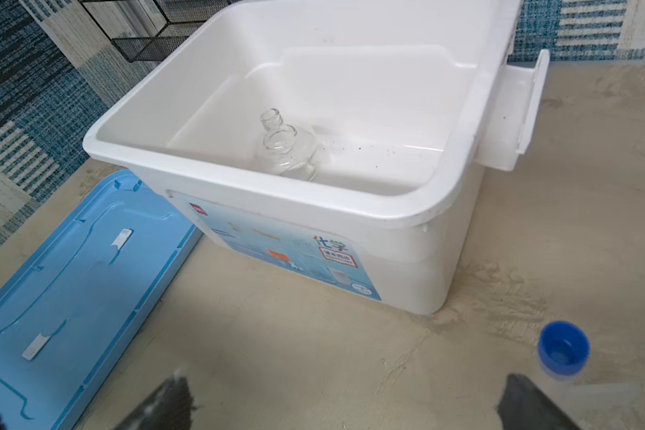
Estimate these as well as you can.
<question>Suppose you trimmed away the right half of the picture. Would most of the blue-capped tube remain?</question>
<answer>No</answer>
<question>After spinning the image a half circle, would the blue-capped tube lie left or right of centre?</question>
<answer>Left</answer>
